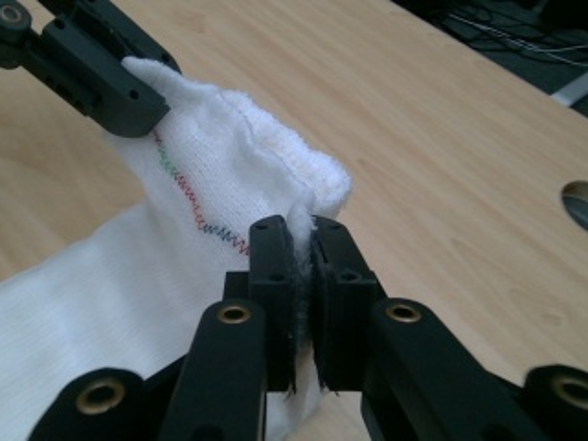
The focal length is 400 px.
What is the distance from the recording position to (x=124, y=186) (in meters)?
0.225

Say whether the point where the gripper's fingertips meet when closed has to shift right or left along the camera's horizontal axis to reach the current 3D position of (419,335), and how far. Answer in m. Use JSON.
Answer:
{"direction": "right", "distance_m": 0.020}

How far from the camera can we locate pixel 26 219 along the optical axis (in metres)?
0.203

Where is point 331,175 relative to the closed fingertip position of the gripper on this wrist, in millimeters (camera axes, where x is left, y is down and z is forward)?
(-10, -18, -5)

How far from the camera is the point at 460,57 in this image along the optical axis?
0.352 m

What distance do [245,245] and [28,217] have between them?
0.557ft

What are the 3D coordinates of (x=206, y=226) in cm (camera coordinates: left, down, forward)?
(2.3, 0.2, 10.2)

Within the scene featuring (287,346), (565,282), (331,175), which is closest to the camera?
(287,346)

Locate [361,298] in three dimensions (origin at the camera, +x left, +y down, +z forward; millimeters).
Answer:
(-12, 14, 73)

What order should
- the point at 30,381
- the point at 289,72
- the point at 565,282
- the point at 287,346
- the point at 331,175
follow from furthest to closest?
the point at 289,72, the point at 565,282, the point at 30,381, the point at 331,175, the point at 287,346

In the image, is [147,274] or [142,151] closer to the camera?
[142,151]

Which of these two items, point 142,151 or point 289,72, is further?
point 289,72

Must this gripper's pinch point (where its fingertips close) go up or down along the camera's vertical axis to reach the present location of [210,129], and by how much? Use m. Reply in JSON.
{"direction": "up", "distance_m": 0.033}

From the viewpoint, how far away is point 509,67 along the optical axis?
5.145ft

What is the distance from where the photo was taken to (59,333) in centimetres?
17.3

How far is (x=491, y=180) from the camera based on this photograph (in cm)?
27.3

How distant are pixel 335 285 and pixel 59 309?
16.0cm

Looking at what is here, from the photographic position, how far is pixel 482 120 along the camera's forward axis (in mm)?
307

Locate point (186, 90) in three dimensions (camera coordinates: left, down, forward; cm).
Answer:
(3.2, -3.8, 11.5)

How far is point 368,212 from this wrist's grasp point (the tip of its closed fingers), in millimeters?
137

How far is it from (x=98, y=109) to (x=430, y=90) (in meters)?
0.266

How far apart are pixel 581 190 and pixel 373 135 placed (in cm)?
14.7

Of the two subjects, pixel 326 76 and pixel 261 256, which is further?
pixel 326 76

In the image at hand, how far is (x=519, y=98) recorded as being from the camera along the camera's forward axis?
1.083 feet

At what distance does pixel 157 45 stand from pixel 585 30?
221.5 centimetres

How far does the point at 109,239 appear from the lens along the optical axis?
0.199m

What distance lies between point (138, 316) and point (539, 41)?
202.2cm
